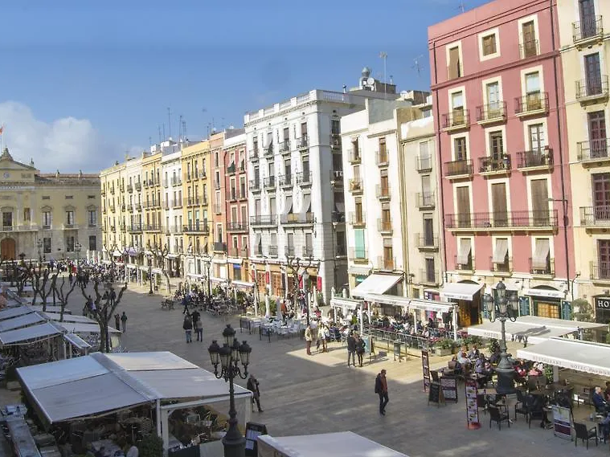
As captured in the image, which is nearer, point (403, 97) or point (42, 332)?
point (42, 332)

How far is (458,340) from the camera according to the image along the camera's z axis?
25135 mm

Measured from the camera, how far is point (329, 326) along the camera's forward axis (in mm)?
29057

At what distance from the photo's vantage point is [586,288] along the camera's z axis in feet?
86.1

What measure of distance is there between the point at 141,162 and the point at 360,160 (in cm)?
3865

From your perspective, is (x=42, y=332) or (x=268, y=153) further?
(x=268, y=153)

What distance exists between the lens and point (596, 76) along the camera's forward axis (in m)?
25.9

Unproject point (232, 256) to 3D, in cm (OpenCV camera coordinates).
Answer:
(-598, 232, 4995)

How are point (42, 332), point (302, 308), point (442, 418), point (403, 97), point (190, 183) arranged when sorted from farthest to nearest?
point (190, 183) > point (403, 97) > point (302, 308) > point (42, 332) > point (442, 418)

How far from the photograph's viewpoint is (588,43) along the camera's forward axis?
2583 centimetres

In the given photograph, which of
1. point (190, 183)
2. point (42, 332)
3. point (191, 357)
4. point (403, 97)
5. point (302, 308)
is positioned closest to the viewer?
point (42, 332)

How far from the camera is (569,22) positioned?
26.5 metres

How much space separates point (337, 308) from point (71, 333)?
14965mm

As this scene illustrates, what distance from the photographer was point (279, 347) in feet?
91.5

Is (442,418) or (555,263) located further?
(555,263)

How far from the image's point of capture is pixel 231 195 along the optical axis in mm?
50226

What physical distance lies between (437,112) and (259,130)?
16945mm

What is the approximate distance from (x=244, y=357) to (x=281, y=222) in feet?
99.2

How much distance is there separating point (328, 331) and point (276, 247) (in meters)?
16.8

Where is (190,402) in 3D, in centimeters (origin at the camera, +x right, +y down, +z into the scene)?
(-242, 369, 1279)

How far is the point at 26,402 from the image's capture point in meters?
16.3

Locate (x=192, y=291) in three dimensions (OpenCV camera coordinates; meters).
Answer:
(-9.32, 5.25, 49.96)

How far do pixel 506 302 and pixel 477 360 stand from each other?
403cm
